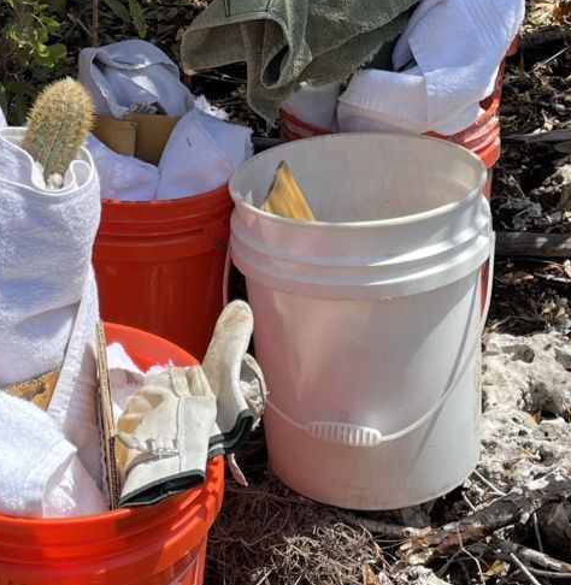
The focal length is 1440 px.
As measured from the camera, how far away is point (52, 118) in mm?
1992

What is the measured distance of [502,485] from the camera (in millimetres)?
2696

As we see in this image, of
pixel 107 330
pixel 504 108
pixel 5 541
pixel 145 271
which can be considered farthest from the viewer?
pixel 504 108

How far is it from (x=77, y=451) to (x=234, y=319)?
1.00ft

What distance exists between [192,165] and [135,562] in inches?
39.0

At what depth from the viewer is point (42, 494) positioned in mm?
1894

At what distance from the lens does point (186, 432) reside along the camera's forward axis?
193 cm

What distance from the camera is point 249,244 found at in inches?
97.0

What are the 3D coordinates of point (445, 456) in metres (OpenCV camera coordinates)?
(0.28, 0.29, 2.61)

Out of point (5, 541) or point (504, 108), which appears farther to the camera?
point (504, 108)

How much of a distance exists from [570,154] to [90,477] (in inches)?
72.0

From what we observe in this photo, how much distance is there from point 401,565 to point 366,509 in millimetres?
116

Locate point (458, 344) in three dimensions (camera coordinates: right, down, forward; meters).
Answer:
(0.30, 0.09, 2.54)

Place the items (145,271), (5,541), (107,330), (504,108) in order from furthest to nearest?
(504,108)
(145,271)
(107,330)
(5,541)

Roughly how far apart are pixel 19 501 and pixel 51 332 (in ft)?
0.90

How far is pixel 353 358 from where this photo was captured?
2.49m

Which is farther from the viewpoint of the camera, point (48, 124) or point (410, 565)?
point (410, 565)

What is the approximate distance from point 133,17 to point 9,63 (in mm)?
295

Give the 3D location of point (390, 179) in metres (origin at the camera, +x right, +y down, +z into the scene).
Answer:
(0.20, -0.22, 2.77)

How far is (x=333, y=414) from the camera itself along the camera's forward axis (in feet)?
8.35

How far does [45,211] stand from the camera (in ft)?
6.40

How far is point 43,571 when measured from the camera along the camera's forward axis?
6.12 feet
